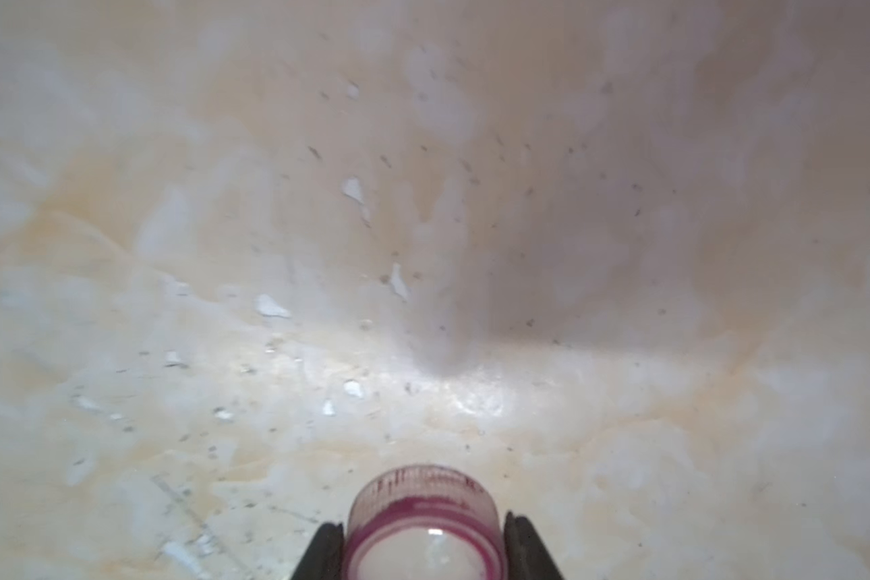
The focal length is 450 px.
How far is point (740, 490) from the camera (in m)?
0.142
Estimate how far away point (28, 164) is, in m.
0.135
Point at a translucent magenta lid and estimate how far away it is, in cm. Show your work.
Pixel: (423, 532)
Opposite edges: (344, 552), (504, 552)
Size in the image = 504 − 344 = 160 px
Physical size ≈ 3.0 cm
Distance = focal length × physical size ÷ size in the image = 450 × 3.0 ÷ 160 = 8.4 cm
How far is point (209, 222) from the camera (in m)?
0.134
